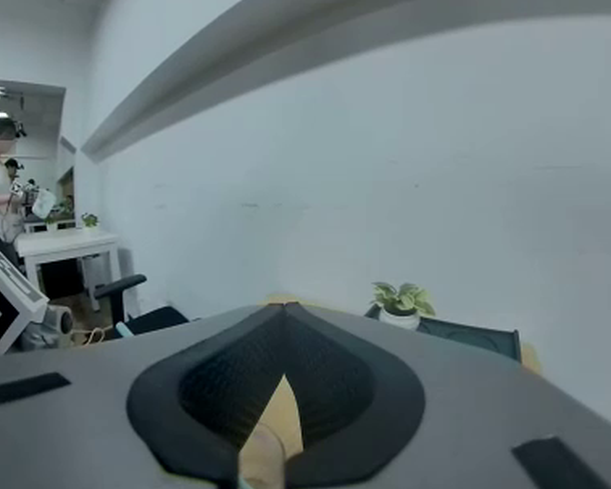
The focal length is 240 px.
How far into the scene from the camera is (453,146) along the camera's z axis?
1.256ft

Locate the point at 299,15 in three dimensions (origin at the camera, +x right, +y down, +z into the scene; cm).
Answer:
(-1.0, -56.0, 43.2)

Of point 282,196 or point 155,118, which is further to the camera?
point 155,118

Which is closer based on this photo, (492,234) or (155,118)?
(492,234)

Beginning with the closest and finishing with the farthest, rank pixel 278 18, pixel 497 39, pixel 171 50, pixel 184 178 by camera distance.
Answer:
pixel 497 39 < pixel 278 18 < pixel 171 50 < pixel 184 178

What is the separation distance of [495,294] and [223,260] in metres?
0.768

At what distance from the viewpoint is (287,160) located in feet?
1.934

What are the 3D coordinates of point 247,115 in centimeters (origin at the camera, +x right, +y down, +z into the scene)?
(-17.1, -37.0, 62.7)

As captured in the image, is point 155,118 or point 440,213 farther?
point 155,118

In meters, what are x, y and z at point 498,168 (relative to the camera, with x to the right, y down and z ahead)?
(0.343, -0.113, 0.352)

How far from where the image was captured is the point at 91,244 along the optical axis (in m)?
1.128

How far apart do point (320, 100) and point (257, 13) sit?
0.283 m

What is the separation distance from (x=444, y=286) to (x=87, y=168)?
9.594 feet

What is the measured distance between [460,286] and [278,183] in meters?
0.482

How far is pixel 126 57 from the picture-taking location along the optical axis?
771mm

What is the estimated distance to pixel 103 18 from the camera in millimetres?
1040

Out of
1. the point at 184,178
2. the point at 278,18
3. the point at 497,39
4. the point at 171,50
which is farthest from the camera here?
the point at 184,178

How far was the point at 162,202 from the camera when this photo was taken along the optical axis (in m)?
1.024

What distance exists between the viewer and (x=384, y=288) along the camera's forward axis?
15.61 inches

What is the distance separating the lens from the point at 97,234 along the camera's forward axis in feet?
4.114

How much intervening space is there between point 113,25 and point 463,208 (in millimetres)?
2077

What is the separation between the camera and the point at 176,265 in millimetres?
1053

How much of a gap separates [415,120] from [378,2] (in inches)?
11.47
